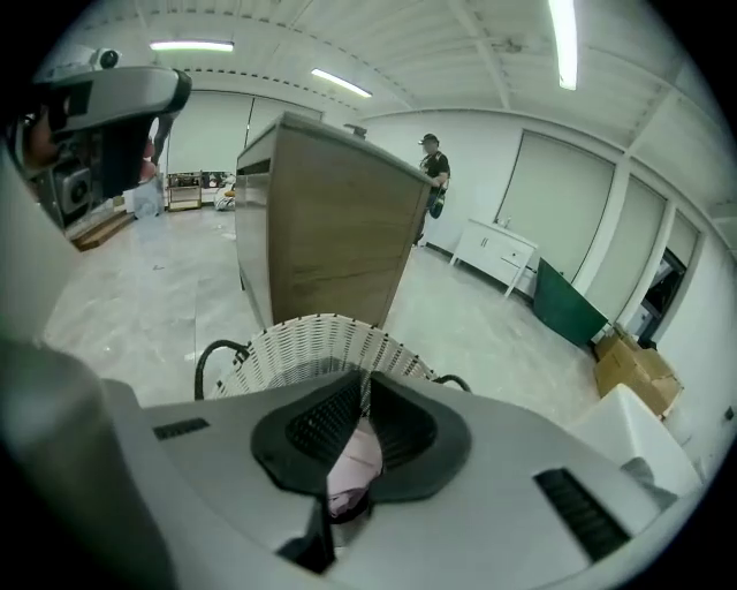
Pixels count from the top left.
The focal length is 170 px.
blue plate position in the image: not in this picture
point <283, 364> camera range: 0.361 m
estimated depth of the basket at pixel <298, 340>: 0.371 m
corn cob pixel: not in this picture
